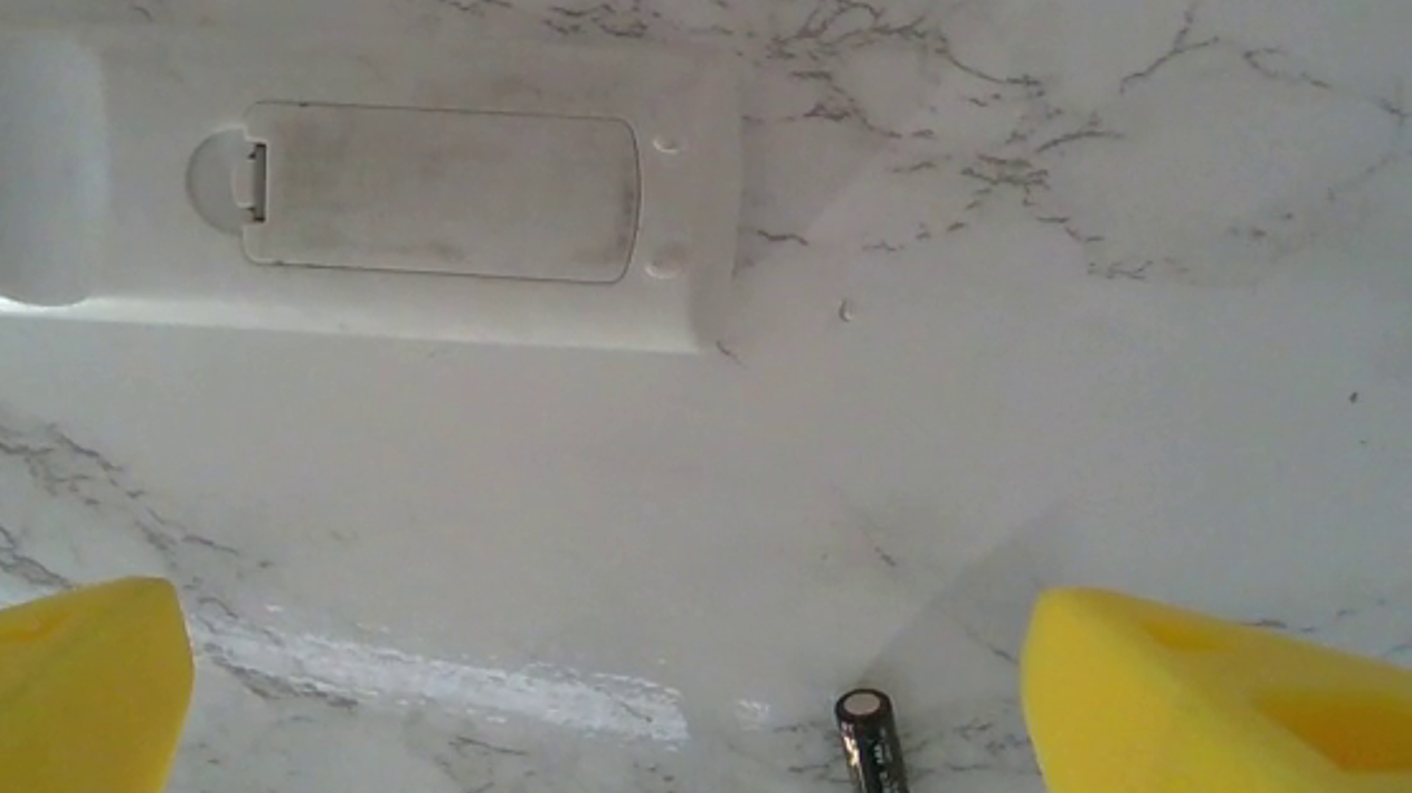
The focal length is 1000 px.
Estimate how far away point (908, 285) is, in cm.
17.6
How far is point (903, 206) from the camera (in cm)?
17.5
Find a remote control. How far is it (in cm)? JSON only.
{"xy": [335, 191], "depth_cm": 15.3}
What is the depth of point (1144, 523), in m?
0.180
